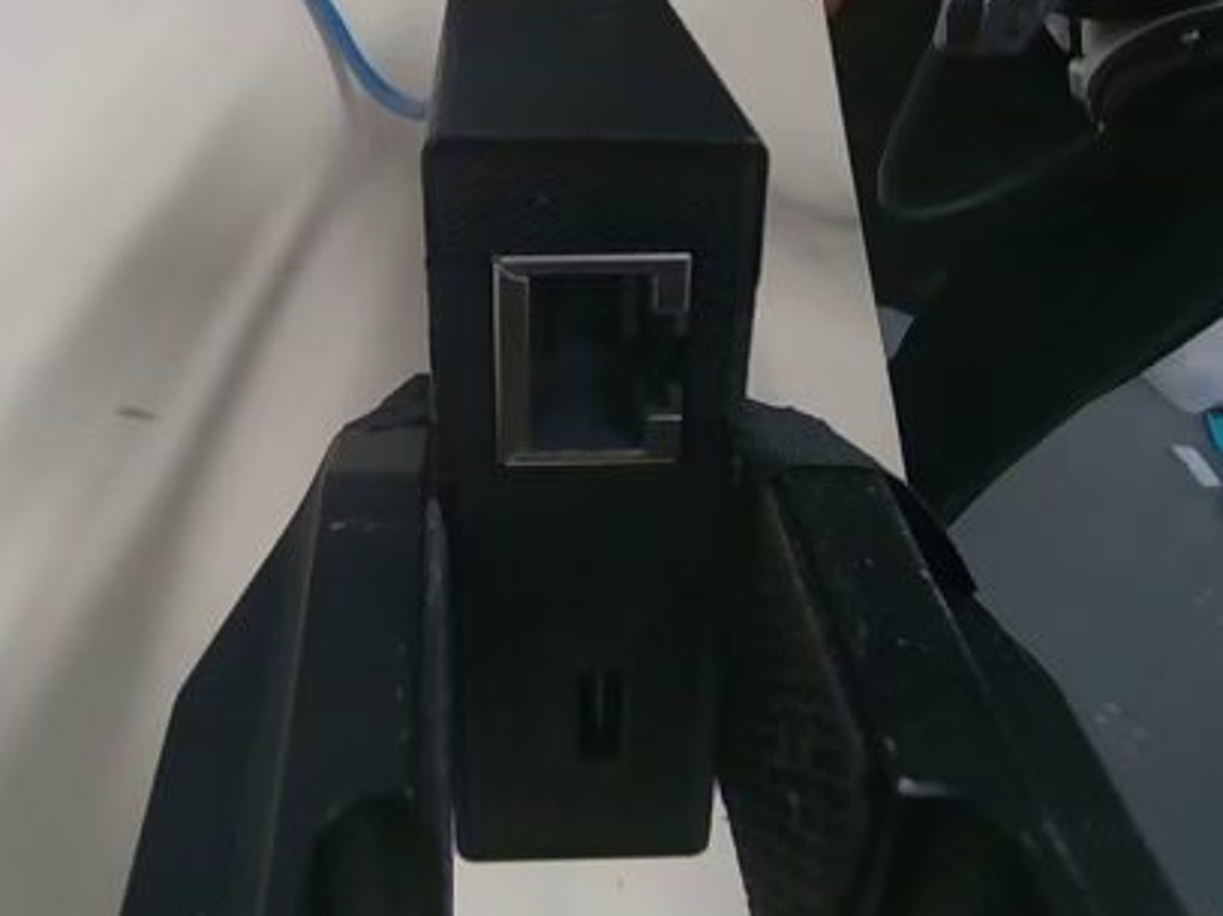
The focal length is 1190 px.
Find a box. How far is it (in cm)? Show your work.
Position in the image: (587, 406)
Edge pixels: (437, 420), (731, 420)
Size in the image = 731 - 437 = 294 px
Physical size: about 1.9 cm
Depth = focal length * physical size / size in the image = 1190 * 1.9 / 294 = 7.7 cm
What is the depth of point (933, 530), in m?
0.072
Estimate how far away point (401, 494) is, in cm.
7.7
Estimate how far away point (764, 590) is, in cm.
7.4
